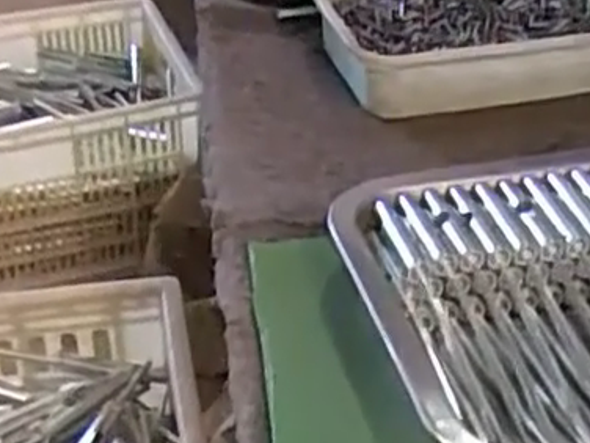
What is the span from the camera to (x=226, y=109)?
0.594m

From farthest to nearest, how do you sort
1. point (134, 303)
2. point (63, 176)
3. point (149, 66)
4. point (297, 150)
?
point (149, 66) > point (63, 176) > point (134, 303) > point (297, 150)

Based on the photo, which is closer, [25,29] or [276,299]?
[276,299]

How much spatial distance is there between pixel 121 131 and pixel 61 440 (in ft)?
1.544

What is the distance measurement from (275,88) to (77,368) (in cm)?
39.4

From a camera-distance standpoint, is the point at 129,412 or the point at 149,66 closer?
the point at 129,412

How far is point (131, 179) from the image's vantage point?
1231mm

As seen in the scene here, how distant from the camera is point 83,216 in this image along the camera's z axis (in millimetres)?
1236

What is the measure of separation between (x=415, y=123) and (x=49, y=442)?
0.433 metres

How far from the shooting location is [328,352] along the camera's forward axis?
1.381ft

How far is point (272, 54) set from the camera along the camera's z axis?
2.093ft

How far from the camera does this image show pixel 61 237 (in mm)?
1238

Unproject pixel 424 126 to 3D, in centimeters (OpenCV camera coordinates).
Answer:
(7.7, -5.6, 59.2)

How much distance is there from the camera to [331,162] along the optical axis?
545 mm

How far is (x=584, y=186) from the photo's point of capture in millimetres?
478

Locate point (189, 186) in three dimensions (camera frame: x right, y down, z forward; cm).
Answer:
(-13.1, -4.4, 124.5)

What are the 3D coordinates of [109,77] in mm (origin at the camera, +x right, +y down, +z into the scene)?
(-249, -192, 1344)

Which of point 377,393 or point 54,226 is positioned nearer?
point 377,393

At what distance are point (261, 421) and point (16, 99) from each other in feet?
3.271

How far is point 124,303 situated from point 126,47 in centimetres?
57.6

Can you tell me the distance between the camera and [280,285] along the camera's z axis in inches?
18.22

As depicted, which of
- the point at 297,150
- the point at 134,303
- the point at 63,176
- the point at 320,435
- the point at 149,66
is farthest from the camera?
the point at 149,66

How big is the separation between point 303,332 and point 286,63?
24.6 centimetres
